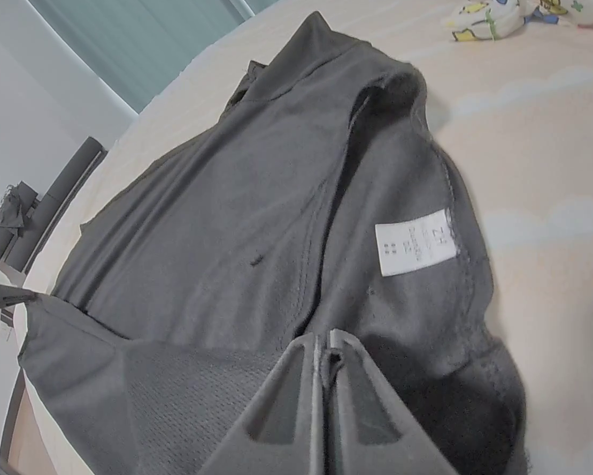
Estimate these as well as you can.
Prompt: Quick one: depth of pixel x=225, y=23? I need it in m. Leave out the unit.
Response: 1.358

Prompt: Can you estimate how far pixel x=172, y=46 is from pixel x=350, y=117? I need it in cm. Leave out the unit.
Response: 211.4

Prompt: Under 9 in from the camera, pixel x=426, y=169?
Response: yes

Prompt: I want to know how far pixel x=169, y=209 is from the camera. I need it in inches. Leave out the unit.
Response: 10.3

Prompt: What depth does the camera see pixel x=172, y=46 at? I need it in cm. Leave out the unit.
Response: 157.8

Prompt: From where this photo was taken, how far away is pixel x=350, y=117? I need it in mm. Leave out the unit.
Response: 132

